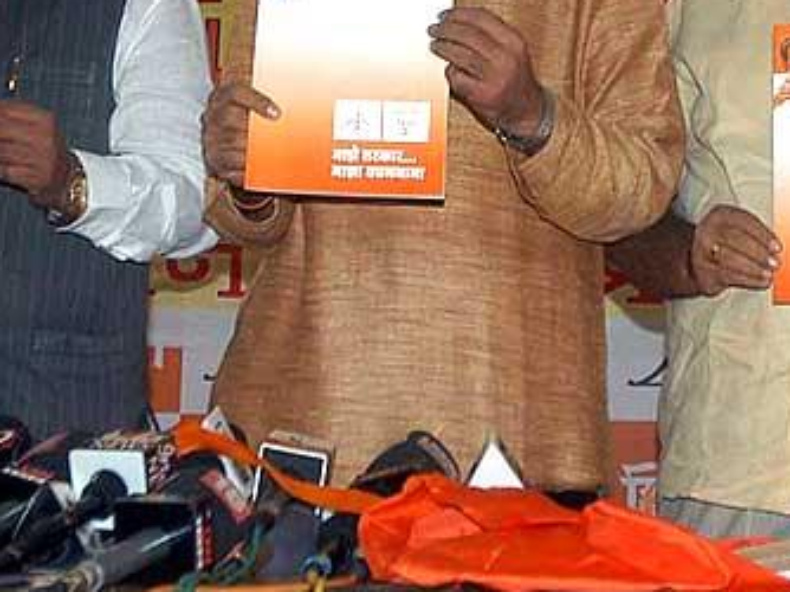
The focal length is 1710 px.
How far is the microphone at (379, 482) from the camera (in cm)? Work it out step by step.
Edge pixels: (440, 440), (317, 575)
True span across the line of sight ~ 17.7 cm
Span in pixels = sqrt((440 - 317)**2 + (575 - 440)**2) = 183 px
Distance = focal length * true span / span in pixels = 1710 * 17.7 / 183 = 165.4 cm
